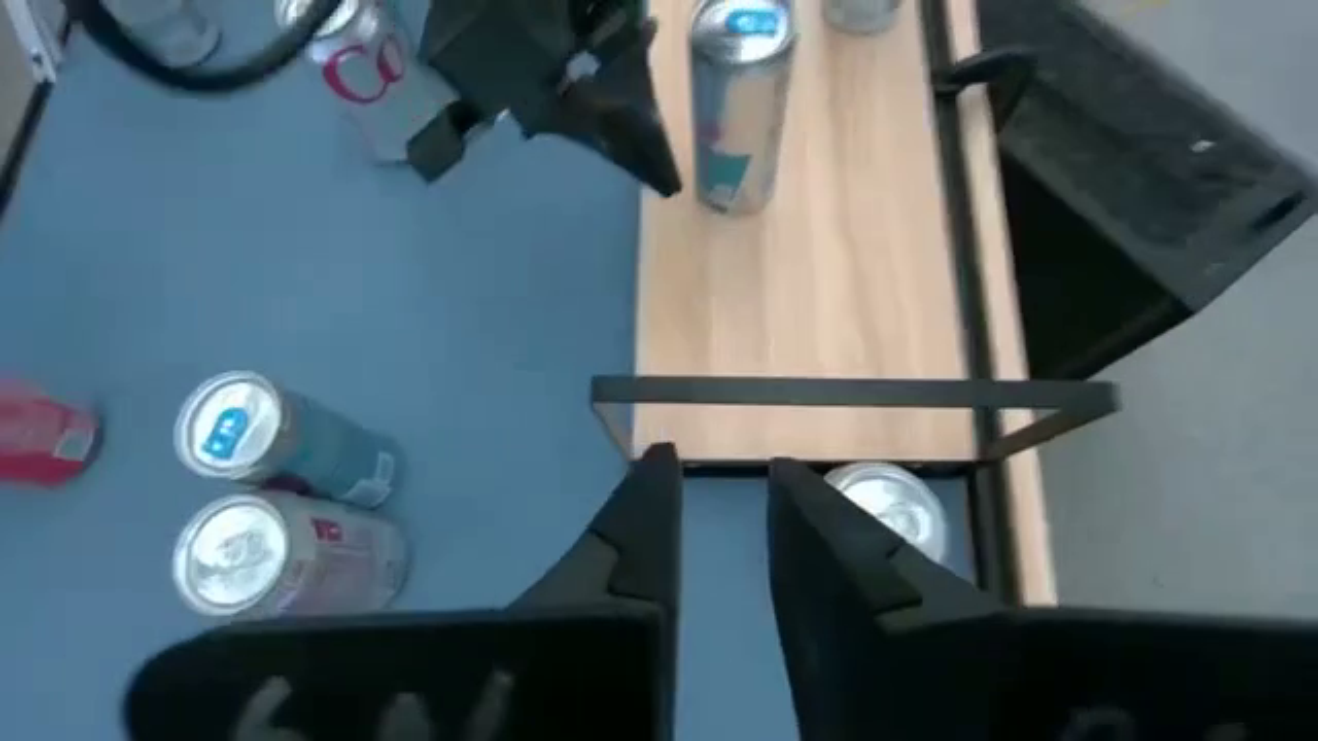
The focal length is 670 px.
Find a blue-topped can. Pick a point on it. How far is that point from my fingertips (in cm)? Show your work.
Where the fingertips would meet: at (732, 487), depth ≈ 10.9 cm
Blue-topped can: at (736, 103), depth ≈ 34.1 cm
Ahead = object depth - fingertip depth = 34.1 - 10.9 = 23.2 cm
Right of the fingertips ≈ 2.5 cm
Down from the fingertips ≈ -15.7 cm
Distance = √(ahead² + right² + down²) = √(23.2² + 2.5² + (-15.7)²) = 28.1 cm
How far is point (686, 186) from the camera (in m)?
0.446
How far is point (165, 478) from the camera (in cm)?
44.4
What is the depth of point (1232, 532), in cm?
116.5
